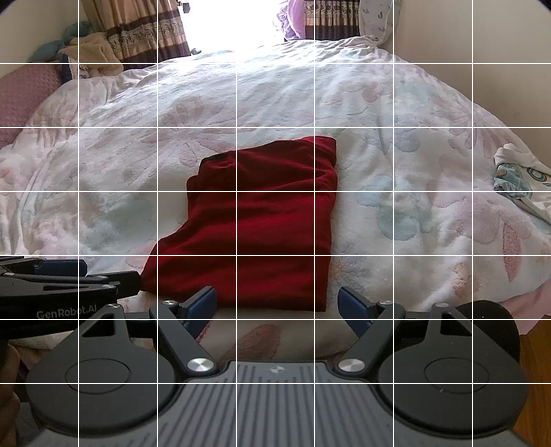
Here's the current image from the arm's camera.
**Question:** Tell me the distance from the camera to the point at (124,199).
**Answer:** 47.3 centimeters

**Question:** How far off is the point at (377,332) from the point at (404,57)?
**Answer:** 231.6 centimeters

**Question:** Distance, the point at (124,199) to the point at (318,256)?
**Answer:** 43.2 centimeters

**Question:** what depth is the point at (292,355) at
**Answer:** 25.5 centimeters

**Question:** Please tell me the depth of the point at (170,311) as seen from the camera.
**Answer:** 8.6 centimeters

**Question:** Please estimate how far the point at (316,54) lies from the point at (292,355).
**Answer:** 138.3 centimeters

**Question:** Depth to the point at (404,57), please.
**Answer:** 154.2 centimeters

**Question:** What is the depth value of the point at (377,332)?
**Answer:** 7.4 centimeters

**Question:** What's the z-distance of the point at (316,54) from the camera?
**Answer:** 110.0 centimeters

